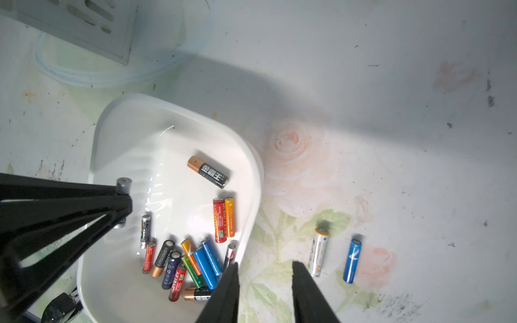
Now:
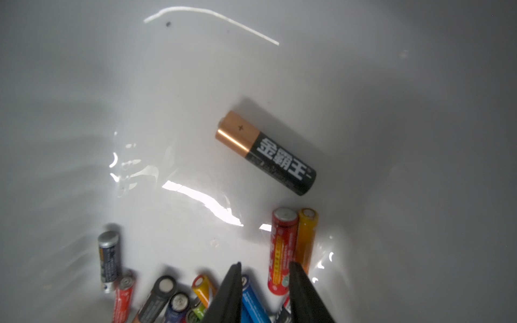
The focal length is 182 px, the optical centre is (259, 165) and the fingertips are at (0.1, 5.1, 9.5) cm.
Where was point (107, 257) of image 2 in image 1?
[144, 226]
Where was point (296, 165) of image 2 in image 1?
[217, 174]
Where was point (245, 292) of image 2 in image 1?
[204, 244]
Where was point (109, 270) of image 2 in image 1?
[145, 234]
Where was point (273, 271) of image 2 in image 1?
[215, 229]
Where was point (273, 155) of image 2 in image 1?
[207, 171]
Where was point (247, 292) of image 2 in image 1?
[206, 244]
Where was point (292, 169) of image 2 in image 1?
[215, 176]
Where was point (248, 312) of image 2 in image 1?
[206, 255]
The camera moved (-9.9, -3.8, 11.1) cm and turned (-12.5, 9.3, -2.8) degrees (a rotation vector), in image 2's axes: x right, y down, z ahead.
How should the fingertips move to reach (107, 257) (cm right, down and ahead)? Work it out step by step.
In image 1: (144, 226)
Lens distortion: small
With the camera's turn undone = (144, 226) rotated by (12.5, -9.3, 2.8) degrees = (102, 182)
Disparity in y = 182 - 257 = -75 px
Pixels from centre = 182 - 165 = 17 px
Depth = (focal length * move down - pixels from centre * move ahead) / disparity = (182 * (-3.8) - 17 * 11.1) / (-75) = (-691.6 - 188.7) / (-75) = -880.3 / (-75) = 11.7 cm
Right of the camera: about -9.8 cm
Down from the camera: about 5.5 cm
From the fingertips = (right, down, depth) - fingertips = (-9.8, 5.5, 11.7) - (0.1, 5.1, 9.5) = (-9.9, 0.4, 2.2) cm
Would the fingertips close on that exact spot? no
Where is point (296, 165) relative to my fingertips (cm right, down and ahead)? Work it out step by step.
In image 1: (217, 174)
Lens distortion: small
With the camera's turn undone = (217, 174) rotated by (12.5, -9.3, 2.8) degrees = (184, 130)
Disparity in x = 184 - 296 = -112 px
Pixels from centre = 184 - 259 = -75 px
Depth = (focal length * move right - pixels from centre * move ahead) / disparity = (182 * (-9.9) - (-75) * 11.1) / (-112) = (-1801.8 - (-832.5)) / (-112) = -969.3 / (-112) = 8.7 cm
Right of the camera = (x - centre x) * depth / focal length = (296 - 259) * 8.7 / 182 = 1.8 cm
Down from the camera = (y - centre y) * depth / focal length = (165 - 165) * 8.7 / 182 = 0.0 cm
From the fingertips = (right, down, depth) - fingertips = (1.8, 0.0, 8.7) - (0.1, 5.1, 9.5) = (1.7, -5.1, -0.8) cm
Would the fingertips close on that exact spot? no
